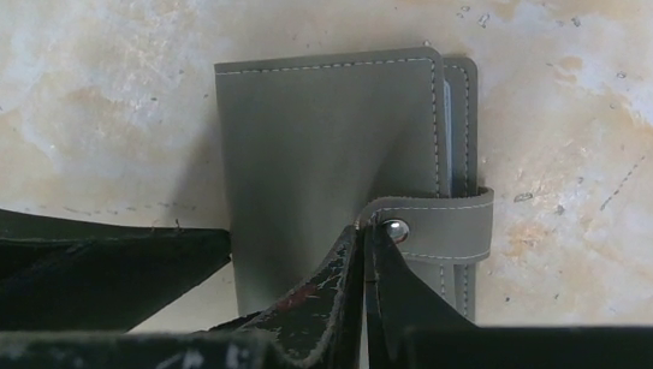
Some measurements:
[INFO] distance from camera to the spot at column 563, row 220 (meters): 0.166
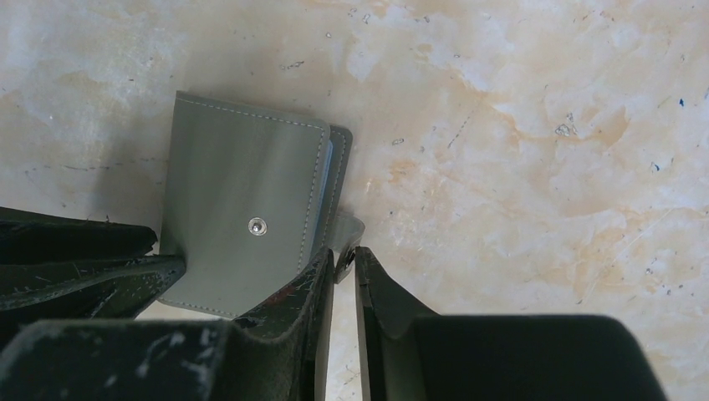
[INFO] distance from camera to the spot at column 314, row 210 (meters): 0.161
